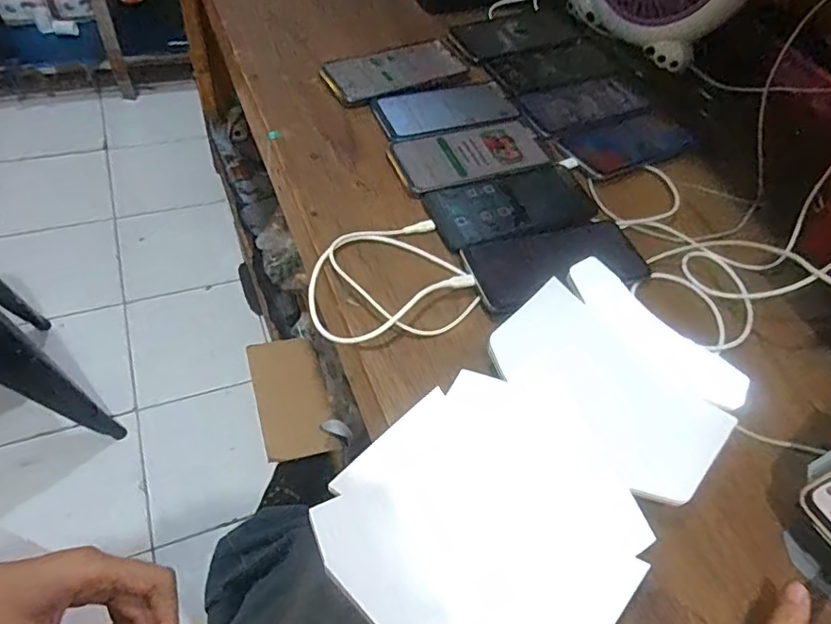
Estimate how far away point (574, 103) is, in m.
0.665
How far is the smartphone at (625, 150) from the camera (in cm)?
63.4
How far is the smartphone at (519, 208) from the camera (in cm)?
54.3
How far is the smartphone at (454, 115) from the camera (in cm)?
62.0
